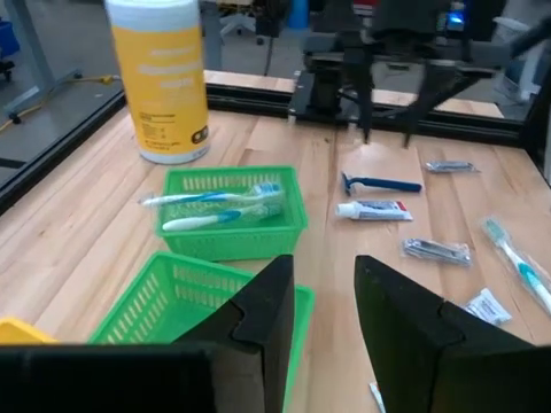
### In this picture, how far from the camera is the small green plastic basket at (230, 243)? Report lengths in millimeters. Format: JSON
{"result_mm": 391}

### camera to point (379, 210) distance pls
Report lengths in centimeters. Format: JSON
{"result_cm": 46.8}

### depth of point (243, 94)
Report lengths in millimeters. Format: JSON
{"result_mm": 711}

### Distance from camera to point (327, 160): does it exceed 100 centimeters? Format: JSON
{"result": false}

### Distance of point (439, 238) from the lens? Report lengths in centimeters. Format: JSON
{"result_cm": 44.9}

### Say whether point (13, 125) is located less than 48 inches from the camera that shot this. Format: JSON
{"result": false}

